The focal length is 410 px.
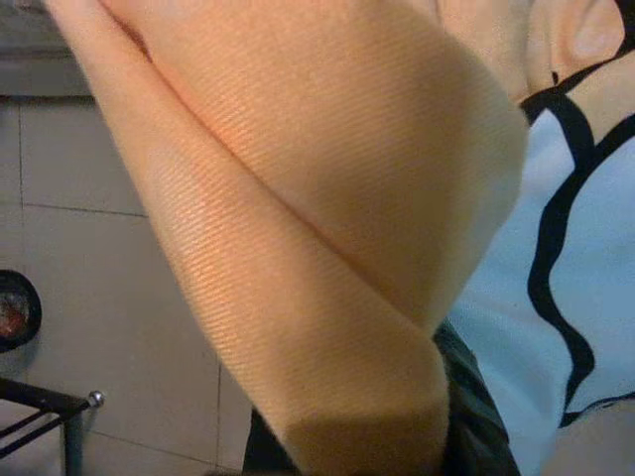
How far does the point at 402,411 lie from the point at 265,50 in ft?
0.174

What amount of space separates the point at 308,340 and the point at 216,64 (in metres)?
0.041

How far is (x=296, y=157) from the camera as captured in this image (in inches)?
2.28

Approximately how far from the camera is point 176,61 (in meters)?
0.062

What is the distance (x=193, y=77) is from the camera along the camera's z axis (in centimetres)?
6.1

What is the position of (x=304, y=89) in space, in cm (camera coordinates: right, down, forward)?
(-0.2, -2.1, 5.5)

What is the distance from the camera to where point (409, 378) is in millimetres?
56

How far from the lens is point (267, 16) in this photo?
0.055m

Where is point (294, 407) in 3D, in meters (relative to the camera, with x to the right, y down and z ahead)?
(-0.004, 0.023, 0.056)

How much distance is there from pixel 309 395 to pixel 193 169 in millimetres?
35

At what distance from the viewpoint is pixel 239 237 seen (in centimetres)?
5.5

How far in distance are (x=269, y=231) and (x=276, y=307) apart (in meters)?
0.010

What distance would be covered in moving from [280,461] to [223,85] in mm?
55

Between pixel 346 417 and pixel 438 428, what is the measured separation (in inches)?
0.55

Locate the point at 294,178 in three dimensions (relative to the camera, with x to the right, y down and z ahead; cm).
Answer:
(-0.4, -0.9, 5.8)

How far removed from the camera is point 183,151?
6.0 centimetres

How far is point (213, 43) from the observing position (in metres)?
0.058

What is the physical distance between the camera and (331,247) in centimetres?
5.7
